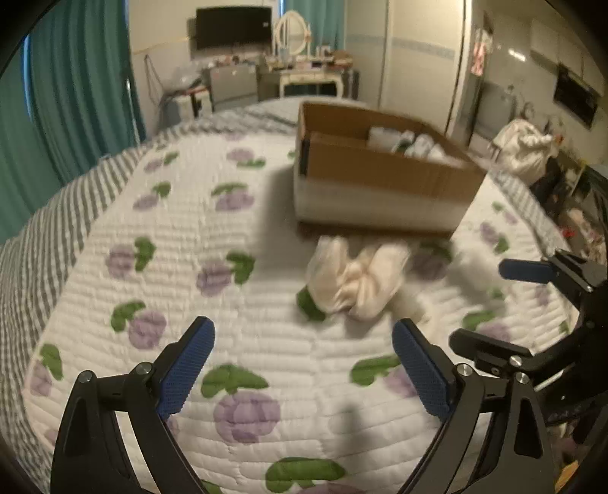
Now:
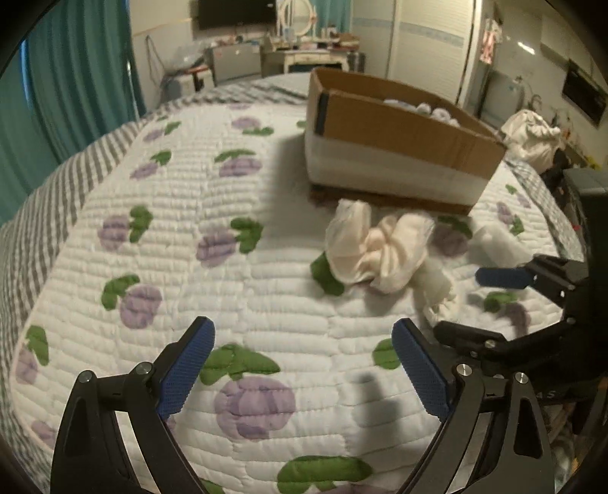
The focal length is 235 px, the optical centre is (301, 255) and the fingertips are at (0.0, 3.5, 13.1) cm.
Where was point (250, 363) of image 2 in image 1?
[244, 380]
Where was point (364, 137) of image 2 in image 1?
[344, 178]
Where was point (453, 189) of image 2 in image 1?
[433, 216]
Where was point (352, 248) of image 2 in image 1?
[330, 281]
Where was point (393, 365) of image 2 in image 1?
[367, 382]
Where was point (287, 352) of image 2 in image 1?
[275, 371]
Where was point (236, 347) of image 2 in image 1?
[231, 367]
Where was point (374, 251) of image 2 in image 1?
[352, 282]
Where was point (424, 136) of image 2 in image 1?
[402, 172]
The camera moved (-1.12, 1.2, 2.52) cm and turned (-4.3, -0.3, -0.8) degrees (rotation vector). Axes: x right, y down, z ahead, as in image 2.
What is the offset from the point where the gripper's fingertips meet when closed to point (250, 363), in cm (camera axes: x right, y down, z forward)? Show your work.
Same point in image 1: (244, 380)
Lens distortion: too large to triangulate
Depth: about 13.4 cm
Right of the camera: about -3.2 cm
Down from the camera: about 6.8 cm
From the fingertips = (right, down, depth) - fingertips = (-3.2, 6.8, 13.4) - (0.0, 3.5, 13.1) = (-3.2, 3.3, 0.3) cm
Would closing now pinch that exact spot? no
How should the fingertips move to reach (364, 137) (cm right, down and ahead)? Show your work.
Same point in image 1: (344, 178)
Lens distortion: too large to triangulate
Depth: about 17.2 cm
Right of the camera: about 5.2 cm
Down from the camera: about -9.8 cm
From the fingertips = (right, down, depth) - fingertips = (5.2, -9.8, 17.2) - (0.0, 3.5, 13.1) = (5.2, -13.3, 4.1) cm
Would closing now pinch that exact spot? no
